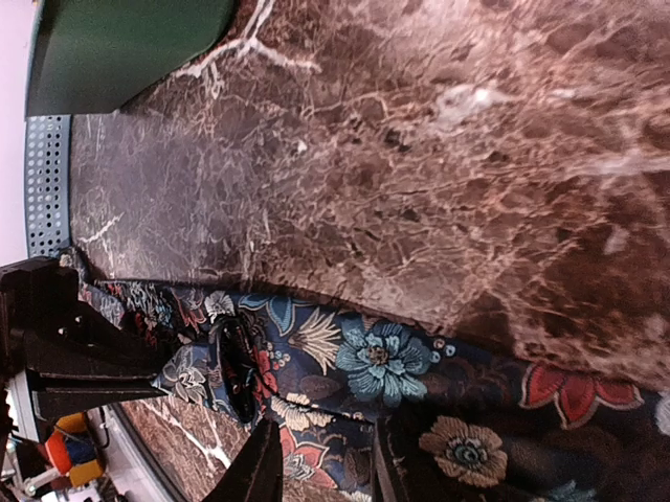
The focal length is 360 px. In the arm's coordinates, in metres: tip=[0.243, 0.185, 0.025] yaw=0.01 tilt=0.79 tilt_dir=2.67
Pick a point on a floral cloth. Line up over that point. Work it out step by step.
Floral cloth: pixel (513, 429)
Spot straight below the gripper: (354, 415)
Gap right in the image ≈ 0.048 m
Gap up in the image ≈ 0.012 m (measured parallel to the ground, though from here the point appears below the landing spot)
Image right, in the arm's axes = (cos(yaw), sin(yaw)) = (cos(0.01), sin(0.01)) = (1.000, 0.010)
Image up, in the arm's axes = (-sin(yaw), cos(yaw)) = (-0.010, 1.000)
Move = gap right × image right + gap up × image up = 0.048 × (1.000, 0.010) + 0.012 × (-0.010, 1.000) = (0.048, 0.012) m
Target = tip + move = (0.243, 0.185) + (0.048, 0.012) = (0.291, 0.197) m
Length of the move = √(0.048² + 0.012²) = 0.049 m
Already lined up (within 0.02 m)? 0.049 ≥ 0.02, so no
